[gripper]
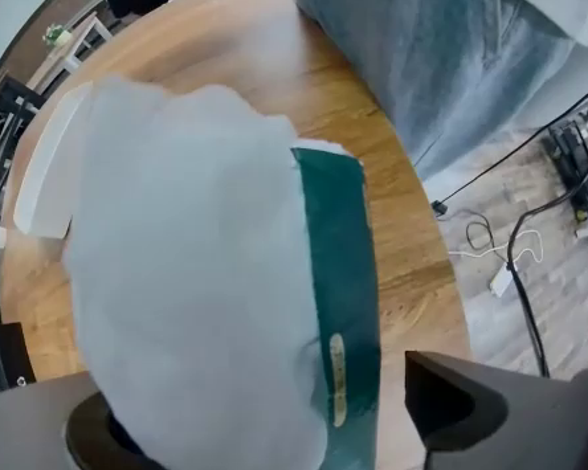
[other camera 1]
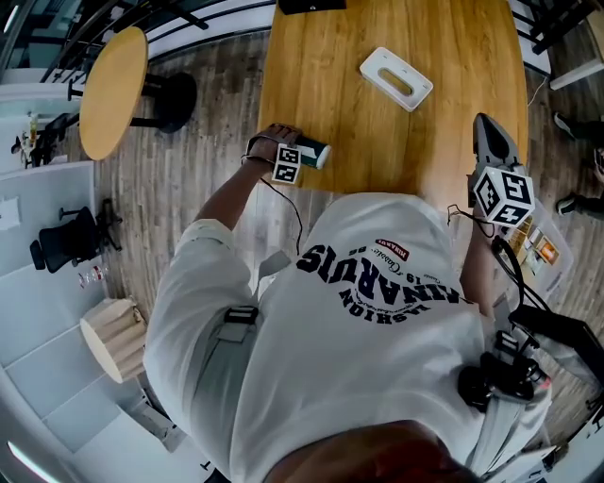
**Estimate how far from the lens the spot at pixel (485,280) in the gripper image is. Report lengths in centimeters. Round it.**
78cm

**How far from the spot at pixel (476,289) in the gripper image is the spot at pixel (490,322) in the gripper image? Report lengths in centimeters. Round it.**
22cm

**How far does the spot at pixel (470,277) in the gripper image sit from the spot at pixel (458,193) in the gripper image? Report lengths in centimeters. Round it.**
44cm

